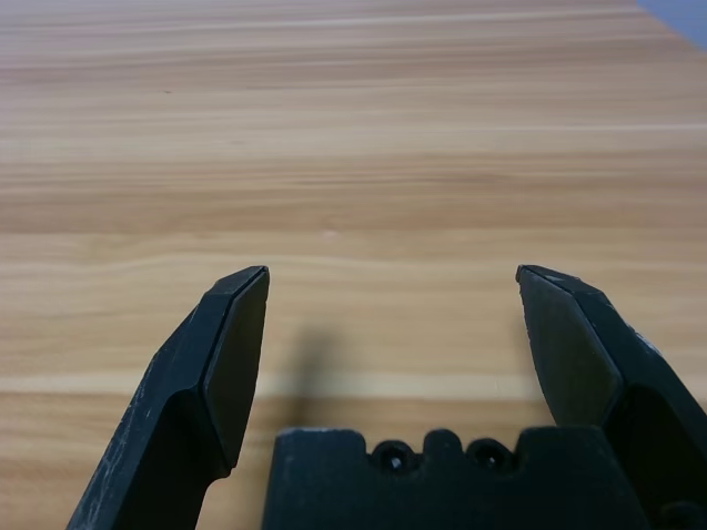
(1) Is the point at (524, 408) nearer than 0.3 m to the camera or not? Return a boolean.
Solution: True
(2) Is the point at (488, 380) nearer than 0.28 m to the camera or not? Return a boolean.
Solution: True
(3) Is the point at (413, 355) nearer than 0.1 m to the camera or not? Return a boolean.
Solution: False
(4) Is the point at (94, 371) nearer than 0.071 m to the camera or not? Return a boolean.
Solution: False
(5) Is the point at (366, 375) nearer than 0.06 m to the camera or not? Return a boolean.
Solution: False
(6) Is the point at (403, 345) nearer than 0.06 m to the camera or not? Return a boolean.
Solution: False
